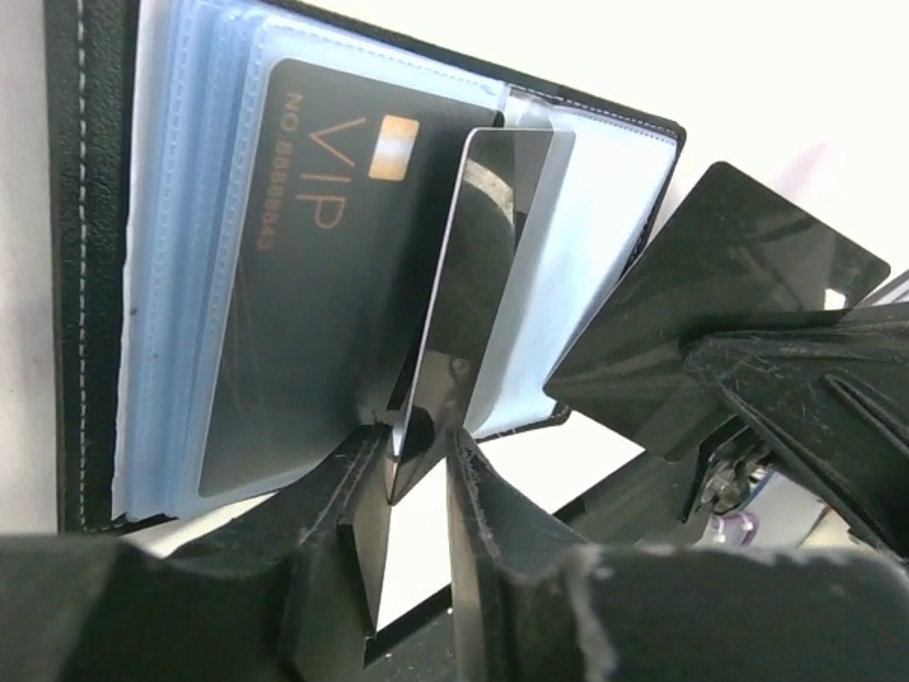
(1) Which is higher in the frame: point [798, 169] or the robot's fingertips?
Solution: Point [798, 169].
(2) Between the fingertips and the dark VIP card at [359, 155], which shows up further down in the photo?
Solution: The fingertips.
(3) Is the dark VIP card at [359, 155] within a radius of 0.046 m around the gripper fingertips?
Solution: No.
